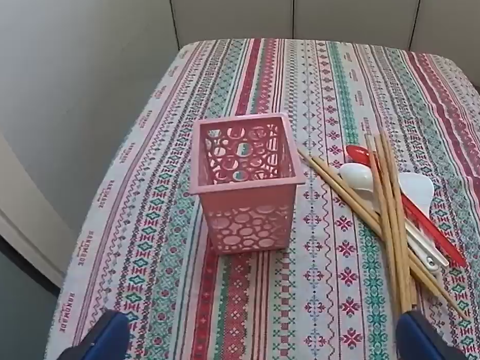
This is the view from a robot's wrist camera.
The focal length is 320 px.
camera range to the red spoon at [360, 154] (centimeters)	35.1
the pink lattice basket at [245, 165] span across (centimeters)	7.4
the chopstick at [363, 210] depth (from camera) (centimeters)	31.0
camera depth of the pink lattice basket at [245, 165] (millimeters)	285
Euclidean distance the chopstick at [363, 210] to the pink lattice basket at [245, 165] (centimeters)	12.6
